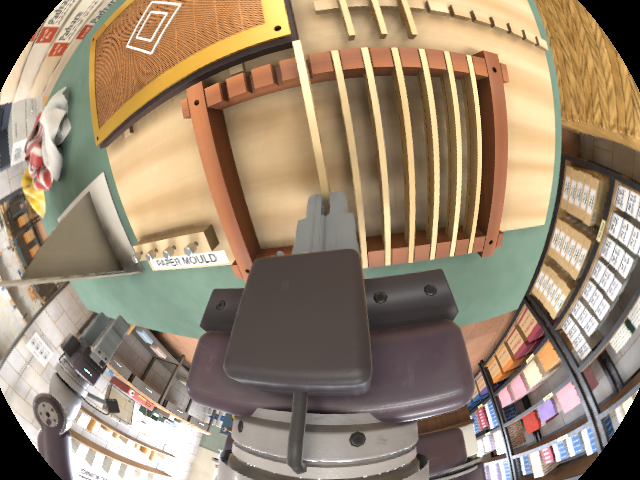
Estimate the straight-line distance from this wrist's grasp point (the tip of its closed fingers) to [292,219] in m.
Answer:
0.069

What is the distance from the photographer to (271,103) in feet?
0.529

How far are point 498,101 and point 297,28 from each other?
0.191 m

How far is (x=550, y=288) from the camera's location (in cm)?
89.2

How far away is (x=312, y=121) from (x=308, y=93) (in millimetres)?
19

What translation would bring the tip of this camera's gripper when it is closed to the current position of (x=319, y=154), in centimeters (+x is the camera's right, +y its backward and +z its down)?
(-0.7, 2.6, -3.2)

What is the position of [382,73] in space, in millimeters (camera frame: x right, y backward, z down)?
(52, -134, -139)

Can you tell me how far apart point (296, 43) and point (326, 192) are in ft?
0.350

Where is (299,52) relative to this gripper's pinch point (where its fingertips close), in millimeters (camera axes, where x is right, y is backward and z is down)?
(-20, 59, -96)

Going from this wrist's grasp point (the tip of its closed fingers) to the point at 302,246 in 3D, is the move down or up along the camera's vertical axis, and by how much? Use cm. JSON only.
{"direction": "down", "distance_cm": 2.7}

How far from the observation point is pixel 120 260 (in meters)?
0.286

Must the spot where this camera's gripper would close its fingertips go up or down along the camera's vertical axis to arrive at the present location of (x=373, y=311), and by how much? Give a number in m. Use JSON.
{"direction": "down", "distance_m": 0.046}

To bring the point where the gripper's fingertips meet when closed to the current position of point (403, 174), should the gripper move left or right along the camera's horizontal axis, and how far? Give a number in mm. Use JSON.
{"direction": "right", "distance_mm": 66}

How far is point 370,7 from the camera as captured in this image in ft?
0.329

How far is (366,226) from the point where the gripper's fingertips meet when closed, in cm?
7.0

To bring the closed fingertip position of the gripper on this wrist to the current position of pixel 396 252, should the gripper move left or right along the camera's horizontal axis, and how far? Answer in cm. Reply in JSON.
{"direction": "right", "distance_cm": 6.5}

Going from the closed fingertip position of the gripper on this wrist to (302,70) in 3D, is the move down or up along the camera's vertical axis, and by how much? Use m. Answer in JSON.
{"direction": "up", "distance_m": 0.083}

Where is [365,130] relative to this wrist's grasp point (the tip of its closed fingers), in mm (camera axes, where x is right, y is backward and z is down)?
(33, -12, -74)

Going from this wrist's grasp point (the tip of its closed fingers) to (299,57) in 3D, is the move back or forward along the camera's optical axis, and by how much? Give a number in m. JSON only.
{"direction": "back", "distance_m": 0.057}

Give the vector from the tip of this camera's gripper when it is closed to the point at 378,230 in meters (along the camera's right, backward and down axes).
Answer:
(0.054, -0.057, 0.013)
